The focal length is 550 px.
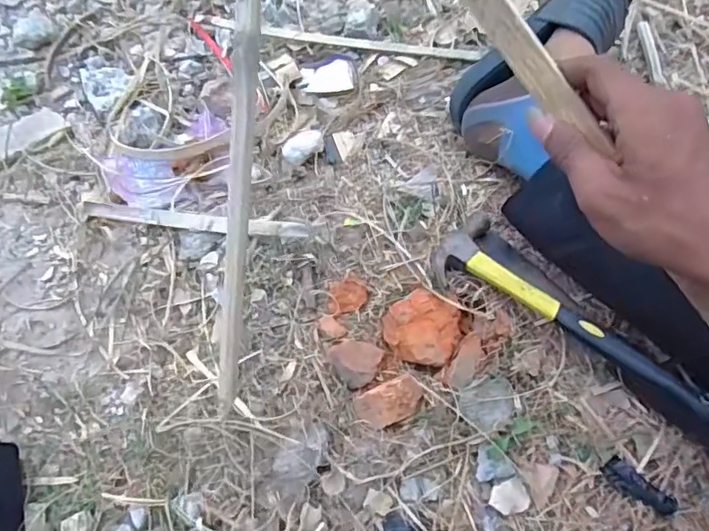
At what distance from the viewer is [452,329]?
51.1 centimetres

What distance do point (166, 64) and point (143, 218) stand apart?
239 mm

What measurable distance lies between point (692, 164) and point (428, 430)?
316 mm

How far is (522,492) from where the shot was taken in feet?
1.483

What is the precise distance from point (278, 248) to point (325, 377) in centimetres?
15.1

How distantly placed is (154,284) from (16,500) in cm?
22.8

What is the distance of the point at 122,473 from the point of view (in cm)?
49.3

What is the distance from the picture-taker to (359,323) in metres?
0.542

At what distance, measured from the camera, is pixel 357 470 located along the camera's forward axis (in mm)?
478

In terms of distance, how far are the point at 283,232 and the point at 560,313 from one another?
10.85 inches

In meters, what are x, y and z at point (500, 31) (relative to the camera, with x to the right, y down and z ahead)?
(0.081, -0.129, 0.301)

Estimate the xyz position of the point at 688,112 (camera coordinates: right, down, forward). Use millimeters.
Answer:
(158, -72, 258)

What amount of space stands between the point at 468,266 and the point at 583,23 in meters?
0.283

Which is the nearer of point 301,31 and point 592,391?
point 592,391

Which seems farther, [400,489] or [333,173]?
[333,173]

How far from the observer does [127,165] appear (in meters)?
0.635

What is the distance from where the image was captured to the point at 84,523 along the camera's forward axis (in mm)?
470

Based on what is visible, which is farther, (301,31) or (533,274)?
(301,31)

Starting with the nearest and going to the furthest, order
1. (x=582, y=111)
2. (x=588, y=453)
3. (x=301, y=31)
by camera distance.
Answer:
(x=582, y=111) → (x=588, y=453) → (x=301, y=31)

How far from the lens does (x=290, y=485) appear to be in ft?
1.550

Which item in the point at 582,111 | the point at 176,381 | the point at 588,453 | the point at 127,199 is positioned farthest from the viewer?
the point at 127,199

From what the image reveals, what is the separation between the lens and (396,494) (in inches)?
18.37

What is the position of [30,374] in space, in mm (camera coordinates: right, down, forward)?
(-322, 108, 541)
